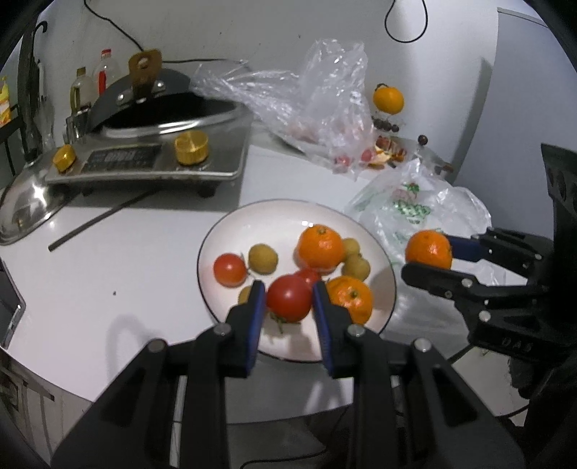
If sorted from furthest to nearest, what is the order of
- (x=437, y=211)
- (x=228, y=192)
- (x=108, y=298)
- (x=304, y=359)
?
(x=437, y=211) → (x=228, y=192) → (x=108, y=298) → (x=304, y=359)

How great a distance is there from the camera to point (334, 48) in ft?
1.132

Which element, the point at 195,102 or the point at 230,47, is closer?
the point at 195,102

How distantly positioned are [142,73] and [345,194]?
327 millimetres

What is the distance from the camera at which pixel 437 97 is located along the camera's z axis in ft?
1.980

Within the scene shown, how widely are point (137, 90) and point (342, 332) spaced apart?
0.303m

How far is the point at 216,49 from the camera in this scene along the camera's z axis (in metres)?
0.440

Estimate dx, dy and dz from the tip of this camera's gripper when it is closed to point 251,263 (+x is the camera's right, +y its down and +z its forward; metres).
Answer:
(-0.031, -0.008, 0.060)

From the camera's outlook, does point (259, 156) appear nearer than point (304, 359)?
No

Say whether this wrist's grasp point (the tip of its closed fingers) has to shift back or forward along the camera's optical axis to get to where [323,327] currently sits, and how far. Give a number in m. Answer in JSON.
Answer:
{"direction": "back", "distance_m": 0.048}

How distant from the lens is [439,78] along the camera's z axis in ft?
1.792

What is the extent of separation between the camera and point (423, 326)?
0.591 ft

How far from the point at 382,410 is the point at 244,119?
38.4cm

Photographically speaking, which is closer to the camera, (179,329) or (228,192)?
(179,329)

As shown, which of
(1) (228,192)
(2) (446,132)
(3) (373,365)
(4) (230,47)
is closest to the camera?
(3) (373,365)

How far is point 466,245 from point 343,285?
0.105 m

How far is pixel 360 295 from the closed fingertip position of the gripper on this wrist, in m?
0.058

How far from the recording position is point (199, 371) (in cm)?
5.5

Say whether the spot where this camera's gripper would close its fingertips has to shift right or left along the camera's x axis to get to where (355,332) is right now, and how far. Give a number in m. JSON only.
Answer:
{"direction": "right", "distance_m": 0.026}

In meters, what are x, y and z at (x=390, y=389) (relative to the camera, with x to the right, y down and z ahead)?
(0.030, 0.045, 0.047)

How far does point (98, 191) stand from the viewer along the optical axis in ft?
0.849

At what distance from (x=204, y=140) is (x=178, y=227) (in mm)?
103

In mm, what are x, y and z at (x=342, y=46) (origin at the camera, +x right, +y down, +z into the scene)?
(120, -406, 342)

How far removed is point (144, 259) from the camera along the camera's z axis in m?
0.194

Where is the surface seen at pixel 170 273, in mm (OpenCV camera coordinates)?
(-112, 39, 189)

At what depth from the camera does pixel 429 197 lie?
1.128 feet

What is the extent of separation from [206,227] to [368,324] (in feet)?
0.648
